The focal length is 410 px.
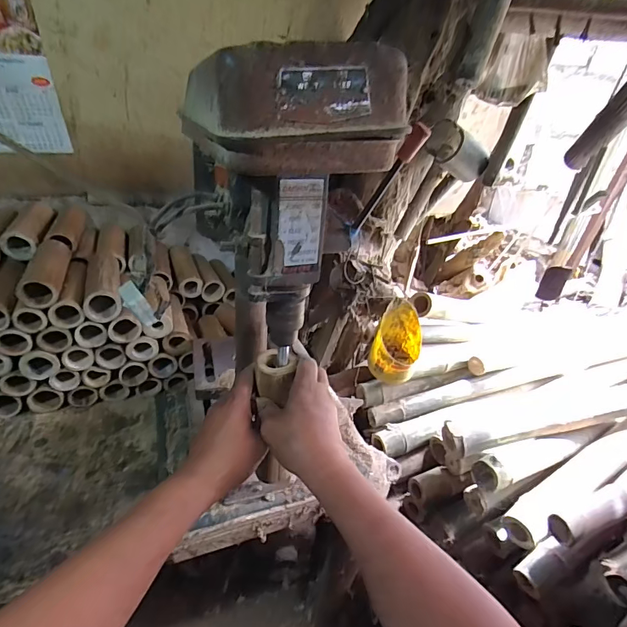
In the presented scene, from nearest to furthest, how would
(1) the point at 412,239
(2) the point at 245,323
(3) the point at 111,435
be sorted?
1. (2) the point at 245,323
2. (3) the point at 111,435
3. (1) the point at 412,239

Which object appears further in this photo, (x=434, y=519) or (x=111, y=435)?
(x=434, y=519)

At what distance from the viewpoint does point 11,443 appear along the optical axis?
69.6 centimetres

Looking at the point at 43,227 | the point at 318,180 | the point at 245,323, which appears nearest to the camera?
the point at 318,180

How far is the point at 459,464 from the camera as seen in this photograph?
82.3 centimetres

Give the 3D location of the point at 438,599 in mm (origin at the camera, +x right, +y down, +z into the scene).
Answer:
(96, 219, 314)

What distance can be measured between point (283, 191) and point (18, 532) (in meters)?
0.610

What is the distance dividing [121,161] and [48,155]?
0.140 meters

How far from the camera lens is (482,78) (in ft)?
2.206

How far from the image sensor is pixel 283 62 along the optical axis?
0.883 ft

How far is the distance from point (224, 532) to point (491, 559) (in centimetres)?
52.5

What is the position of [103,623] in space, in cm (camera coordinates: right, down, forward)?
(-16.1, 23.8, 31.4)

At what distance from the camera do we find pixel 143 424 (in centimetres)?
76.9

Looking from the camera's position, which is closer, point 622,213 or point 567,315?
point 567,315

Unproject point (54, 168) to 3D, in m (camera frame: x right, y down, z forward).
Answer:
(-0.561, -0.314, 0.887)

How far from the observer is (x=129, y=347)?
0.755 m

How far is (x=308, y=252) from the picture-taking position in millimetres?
387

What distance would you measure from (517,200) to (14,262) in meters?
2.069

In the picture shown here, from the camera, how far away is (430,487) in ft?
2.670

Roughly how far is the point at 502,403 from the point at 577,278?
1.473 meters

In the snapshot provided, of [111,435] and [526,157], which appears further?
[526,157]

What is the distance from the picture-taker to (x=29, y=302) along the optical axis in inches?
25.82

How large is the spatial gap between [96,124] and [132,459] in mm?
664
